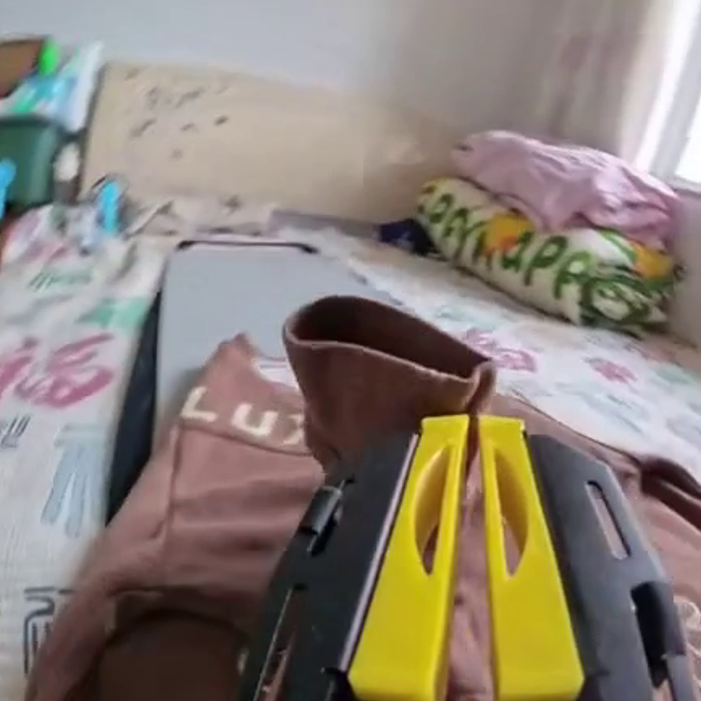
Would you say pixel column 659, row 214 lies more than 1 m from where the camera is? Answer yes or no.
Yes.
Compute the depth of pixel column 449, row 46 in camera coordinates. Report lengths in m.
2.39
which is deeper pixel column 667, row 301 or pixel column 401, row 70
pixel column 401, row 70
